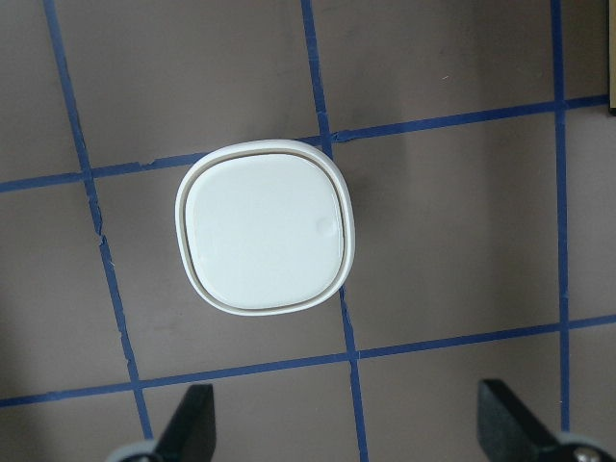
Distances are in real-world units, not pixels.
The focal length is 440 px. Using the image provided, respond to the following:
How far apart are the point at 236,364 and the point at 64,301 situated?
0.193 metres

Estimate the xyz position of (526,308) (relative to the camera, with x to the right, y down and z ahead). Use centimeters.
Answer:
(23.0, 8.7, 48.1)

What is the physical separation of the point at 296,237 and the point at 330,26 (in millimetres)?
221

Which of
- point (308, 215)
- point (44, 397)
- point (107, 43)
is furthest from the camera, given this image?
point (44, 397)

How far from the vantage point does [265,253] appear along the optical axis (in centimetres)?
32.2

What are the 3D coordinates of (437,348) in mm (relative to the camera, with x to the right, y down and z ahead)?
(136, 133, 489)

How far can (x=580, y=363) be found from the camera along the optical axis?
496 mm

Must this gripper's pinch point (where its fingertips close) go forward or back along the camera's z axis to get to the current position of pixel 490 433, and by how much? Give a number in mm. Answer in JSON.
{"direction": "back", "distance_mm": 25}

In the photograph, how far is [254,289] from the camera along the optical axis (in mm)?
328

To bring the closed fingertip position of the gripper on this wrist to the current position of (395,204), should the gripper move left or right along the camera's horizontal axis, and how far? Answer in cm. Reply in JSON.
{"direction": "right", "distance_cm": 7.2}

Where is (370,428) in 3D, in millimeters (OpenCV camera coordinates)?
(64, 230, 508)

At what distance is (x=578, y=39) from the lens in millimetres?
424

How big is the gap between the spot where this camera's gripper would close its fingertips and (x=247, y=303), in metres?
0.181

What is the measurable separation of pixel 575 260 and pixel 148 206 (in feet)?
1.470

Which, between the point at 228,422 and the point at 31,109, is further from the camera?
the point at 228,422

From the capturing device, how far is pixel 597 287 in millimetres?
477

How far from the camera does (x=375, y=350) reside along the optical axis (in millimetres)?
488

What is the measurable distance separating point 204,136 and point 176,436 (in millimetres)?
361

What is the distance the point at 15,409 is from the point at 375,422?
40.6cm

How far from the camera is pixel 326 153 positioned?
442 mm

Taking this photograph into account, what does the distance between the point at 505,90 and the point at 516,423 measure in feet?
1.277

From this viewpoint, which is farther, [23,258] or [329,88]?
[23,258]

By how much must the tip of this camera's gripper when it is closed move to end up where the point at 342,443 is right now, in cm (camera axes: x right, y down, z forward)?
(2.2, 18.8, 35.2)

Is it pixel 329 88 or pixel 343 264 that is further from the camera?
pixel 329 88

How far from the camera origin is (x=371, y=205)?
0.454 metres

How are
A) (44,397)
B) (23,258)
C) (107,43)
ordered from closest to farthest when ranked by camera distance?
1. (107,43)
2. (23,258)
3. (44,397)

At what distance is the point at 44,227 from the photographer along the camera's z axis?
452 mm
